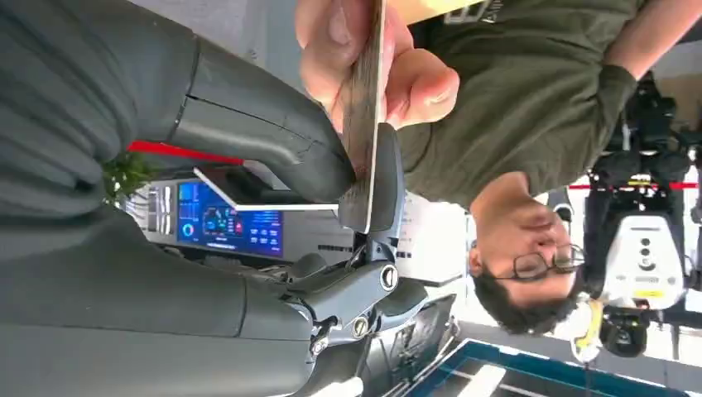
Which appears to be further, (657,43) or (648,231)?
(648,231)

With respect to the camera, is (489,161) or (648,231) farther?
(648,231)

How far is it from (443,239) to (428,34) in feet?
14.564

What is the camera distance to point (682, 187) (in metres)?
1.395

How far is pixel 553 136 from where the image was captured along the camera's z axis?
2.248 feet

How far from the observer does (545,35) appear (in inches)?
24.53

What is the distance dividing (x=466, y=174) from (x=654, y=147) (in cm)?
125.6

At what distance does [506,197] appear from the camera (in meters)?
0.656

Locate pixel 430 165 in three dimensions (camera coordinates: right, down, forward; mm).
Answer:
(149, -67, 680)

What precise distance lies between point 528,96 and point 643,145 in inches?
46.73

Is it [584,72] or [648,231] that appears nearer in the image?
[584,72]

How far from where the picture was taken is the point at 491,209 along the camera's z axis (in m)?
0.653

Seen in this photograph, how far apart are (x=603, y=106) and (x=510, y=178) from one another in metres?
0.239

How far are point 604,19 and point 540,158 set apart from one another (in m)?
0.256

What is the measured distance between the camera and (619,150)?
4.616 feet

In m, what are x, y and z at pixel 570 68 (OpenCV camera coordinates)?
(0.398, -0.241, 0.644)

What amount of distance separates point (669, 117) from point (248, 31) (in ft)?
5.446

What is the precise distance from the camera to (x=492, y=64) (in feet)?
2.073

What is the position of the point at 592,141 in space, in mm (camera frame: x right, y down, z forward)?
(476, -119, 701)

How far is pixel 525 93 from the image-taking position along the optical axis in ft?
2.118

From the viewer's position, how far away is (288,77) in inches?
50.56
